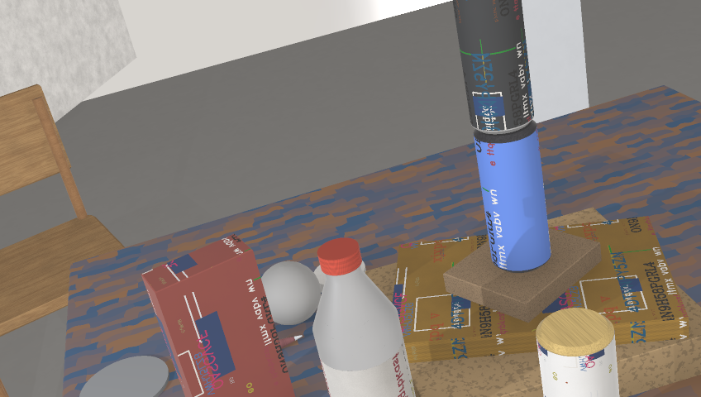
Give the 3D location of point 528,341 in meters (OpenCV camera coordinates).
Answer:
(0.150, 0.120, 0.726)

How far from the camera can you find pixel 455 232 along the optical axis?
1.014 m

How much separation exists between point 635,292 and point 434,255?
0.202 meters

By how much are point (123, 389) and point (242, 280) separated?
23.8cm

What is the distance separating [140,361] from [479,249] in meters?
0.372

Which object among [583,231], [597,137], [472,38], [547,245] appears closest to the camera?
[472,38]

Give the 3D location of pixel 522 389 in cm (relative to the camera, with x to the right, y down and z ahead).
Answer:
(13.8, 15.3, 69.2)

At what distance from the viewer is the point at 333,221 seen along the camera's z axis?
3.612 feet

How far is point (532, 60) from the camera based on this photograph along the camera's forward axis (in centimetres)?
284.4

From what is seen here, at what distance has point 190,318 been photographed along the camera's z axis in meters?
0.698

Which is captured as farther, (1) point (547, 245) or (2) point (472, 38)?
(1) point (547, 245)

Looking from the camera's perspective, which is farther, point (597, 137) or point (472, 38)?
point (597, 137)

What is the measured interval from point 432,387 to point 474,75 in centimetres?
25.8

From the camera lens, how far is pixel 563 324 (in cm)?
60.3

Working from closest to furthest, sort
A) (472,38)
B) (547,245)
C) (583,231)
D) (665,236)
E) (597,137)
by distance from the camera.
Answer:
(472,38), (547,245), (583,231), (665,236), (597,137)

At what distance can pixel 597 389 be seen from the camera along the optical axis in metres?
0.591

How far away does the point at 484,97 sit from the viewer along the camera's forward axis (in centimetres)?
69.4

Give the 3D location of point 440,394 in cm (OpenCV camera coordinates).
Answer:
(7.3, 16.1, 70.6)

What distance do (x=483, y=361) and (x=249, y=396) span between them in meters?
0.204

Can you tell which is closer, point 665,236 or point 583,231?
point 583,231

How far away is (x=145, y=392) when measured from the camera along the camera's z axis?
0.850 meters

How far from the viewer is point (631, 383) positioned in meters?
0.712

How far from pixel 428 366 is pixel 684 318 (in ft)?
0.698
